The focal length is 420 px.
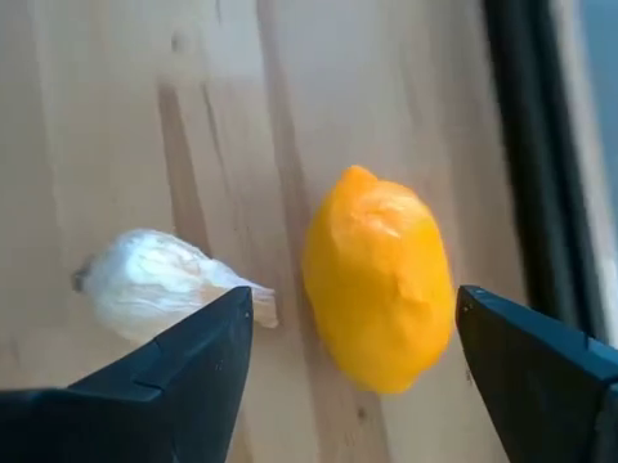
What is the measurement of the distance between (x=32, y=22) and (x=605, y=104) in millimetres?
243

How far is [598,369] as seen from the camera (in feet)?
0.201

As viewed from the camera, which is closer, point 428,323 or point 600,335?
point 428,323

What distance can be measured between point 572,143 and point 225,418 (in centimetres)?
16.2

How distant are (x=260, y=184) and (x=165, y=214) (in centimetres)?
3.9

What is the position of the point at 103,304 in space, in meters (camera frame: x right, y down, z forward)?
(-0.063, 0.023, 0.130)

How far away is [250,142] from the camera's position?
170 millimetres

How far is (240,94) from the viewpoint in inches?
6.71

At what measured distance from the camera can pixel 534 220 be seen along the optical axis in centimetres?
16.7

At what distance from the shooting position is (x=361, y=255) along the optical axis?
4.91 inches

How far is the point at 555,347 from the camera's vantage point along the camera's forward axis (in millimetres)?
69

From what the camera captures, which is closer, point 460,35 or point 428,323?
point 428,323

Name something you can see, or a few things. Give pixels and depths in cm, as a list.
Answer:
- lemon (379, 279): 12.3 cm
- garlic (161, 286): 13.2 cm

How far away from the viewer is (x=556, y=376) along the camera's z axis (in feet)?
0.219

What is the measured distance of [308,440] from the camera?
16.6 centimetres

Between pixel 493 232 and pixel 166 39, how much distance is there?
0.157 metres

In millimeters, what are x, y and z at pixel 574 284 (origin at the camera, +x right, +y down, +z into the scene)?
(106, 21, 161)
